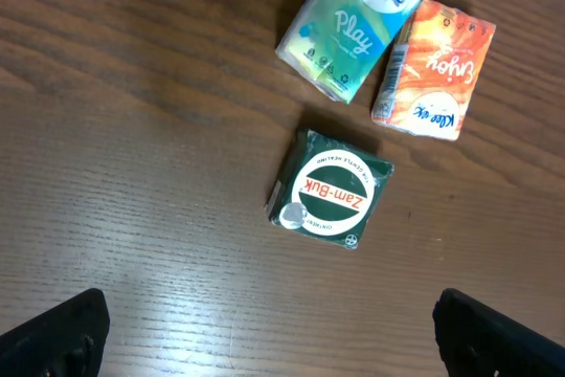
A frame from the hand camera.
Q: If x-coordinates increased from the right edge toward the left edge, would the orange pack at (444, 42) have a higher x-coordinate than the green pack at (334, 177)?
A: No
Q: If this photo were printed on thin paper, held up to a light and viewed from the back, on which side would the orange pack at (444, 42) be: left or right?
A: Left
Q: A scan reads the image's pixels row by row starting from the top. Which does it reach first, the green pack at (334, 177) or the orange pack at (444, 42)?
A: The orange pack
